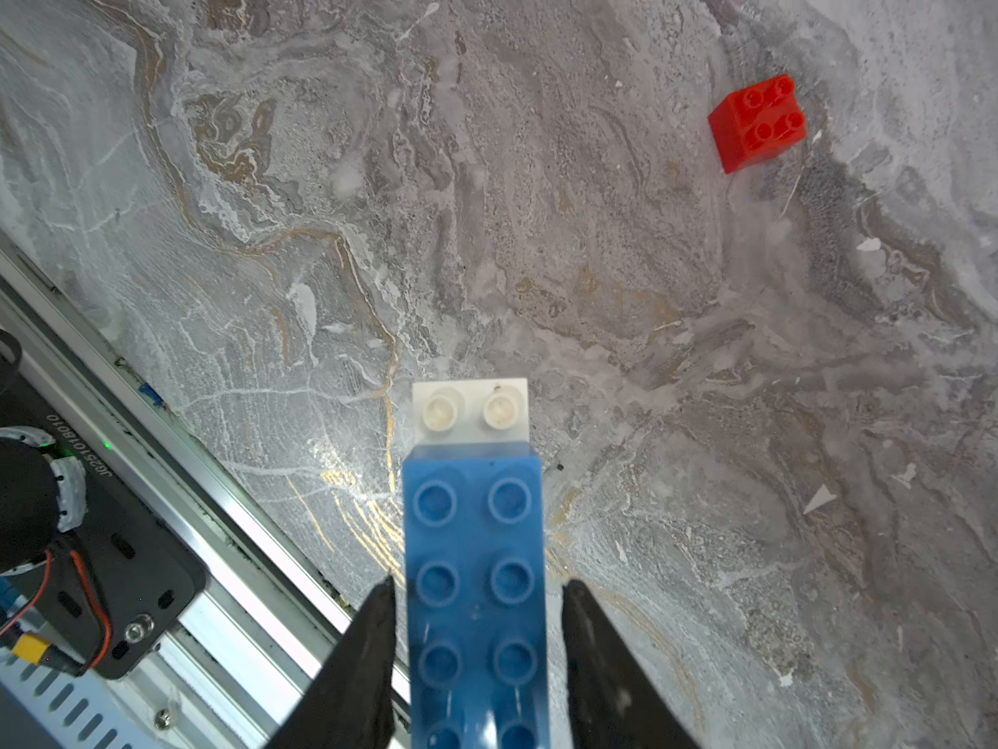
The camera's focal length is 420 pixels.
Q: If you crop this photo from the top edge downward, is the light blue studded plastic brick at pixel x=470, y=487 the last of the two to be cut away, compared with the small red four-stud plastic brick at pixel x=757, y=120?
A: Yes
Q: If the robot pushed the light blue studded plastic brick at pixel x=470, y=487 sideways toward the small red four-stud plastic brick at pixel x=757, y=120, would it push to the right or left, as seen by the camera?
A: Right
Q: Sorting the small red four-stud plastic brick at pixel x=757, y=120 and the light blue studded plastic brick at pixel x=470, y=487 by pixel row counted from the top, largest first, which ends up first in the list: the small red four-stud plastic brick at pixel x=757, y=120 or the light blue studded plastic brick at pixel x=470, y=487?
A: The light blue studded plastic brick
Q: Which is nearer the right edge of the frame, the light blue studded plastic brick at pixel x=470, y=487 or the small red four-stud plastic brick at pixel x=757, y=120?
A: The small red four-stud plastic brick
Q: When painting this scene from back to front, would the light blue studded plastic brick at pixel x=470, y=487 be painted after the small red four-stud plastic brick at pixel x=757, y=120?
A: Yes
